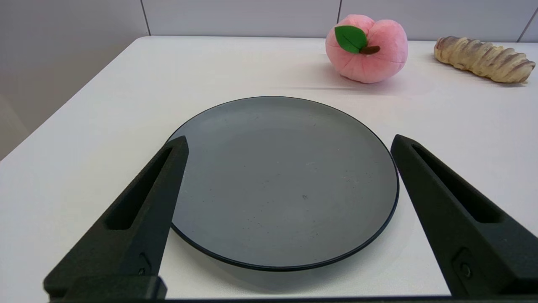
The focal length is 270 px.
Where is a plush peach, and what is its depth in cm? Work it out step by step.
Position in the image: (367, 67)
Edges: (360, 81), (371, 19)
Apparent span = √((371 - 360)² + (81 - 19)²) = 63 px
Real span ≈ 8.6 cm
Distance from the camera = focal length · real span / apparent span = 270 · 8.6 / 63 = 36.9 cm
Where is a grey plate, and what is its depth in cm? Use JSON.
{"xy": [288, 197], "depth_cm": 24.4}
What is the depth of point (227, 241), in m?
0.203
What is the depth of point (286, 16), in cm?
56.2
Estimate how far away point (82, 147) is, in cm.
30.1
